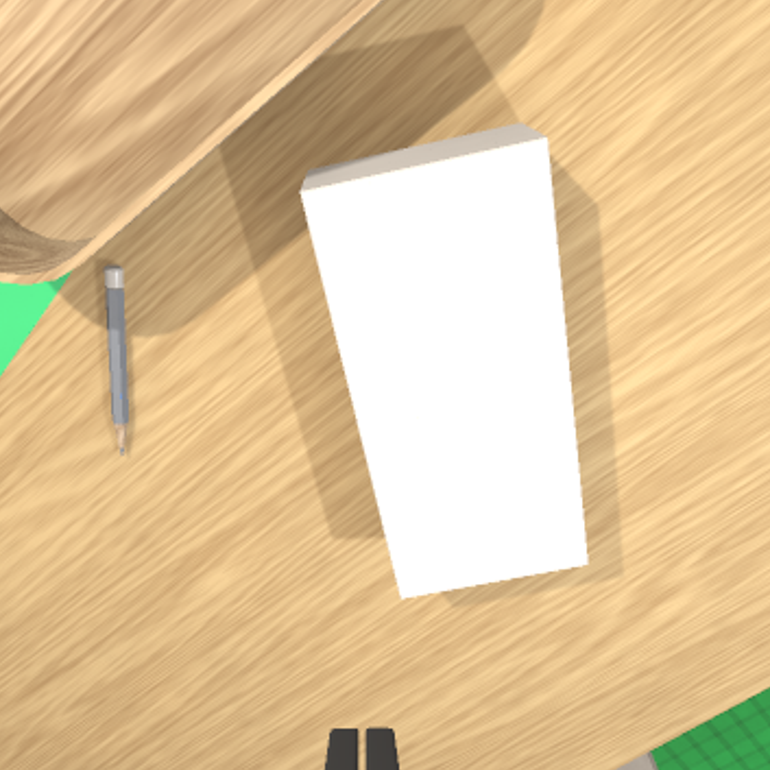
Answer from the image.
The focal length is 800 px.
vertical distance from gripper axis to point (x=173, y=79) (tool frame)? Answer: Looks like 7.6 cm up.
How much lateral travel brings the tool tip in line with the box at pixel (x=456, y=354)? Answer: For the box: 4.0 cm to the right.
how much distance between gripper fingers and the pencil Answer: 34.1 cm, roughly.
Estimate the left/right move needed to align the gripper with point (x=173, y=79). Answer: Around 8.0 cm to the left.
